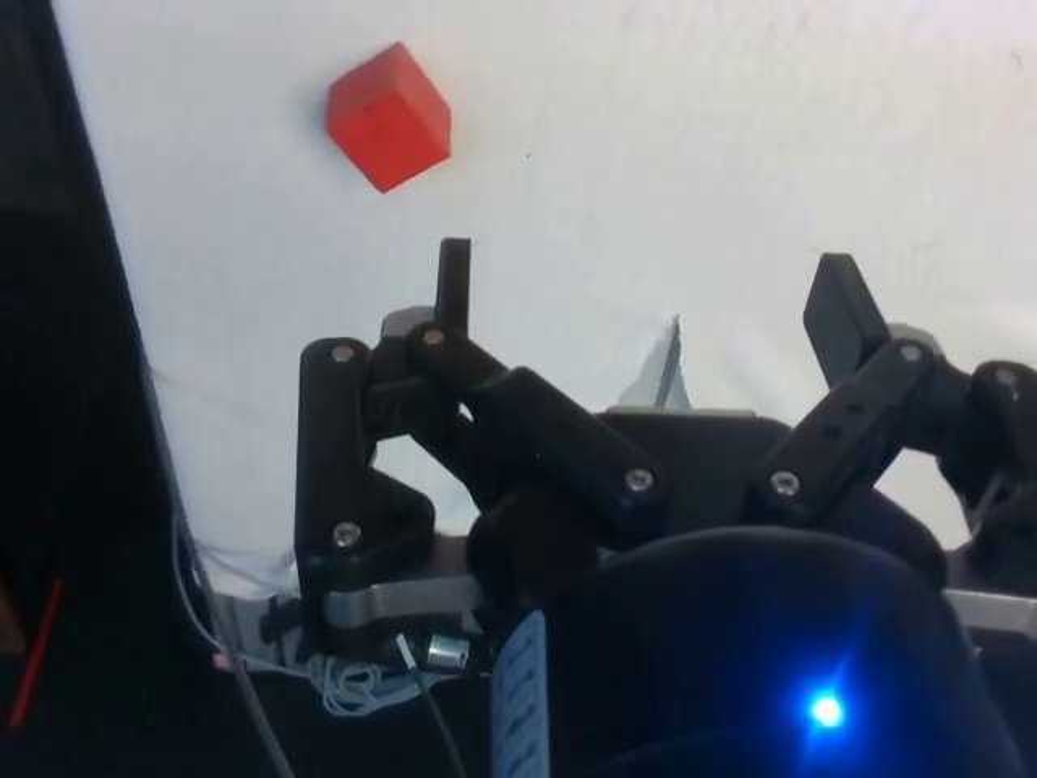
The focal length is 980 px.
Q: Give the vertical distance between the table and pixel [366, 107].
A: Approx. 0.052 meters
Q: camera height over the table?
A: Approx. 0.525 meters
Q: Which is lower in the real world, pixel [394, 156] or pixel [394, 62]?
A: Pixel [394, 62]
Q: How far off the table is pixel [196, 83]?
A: Approx. 0.000 meters
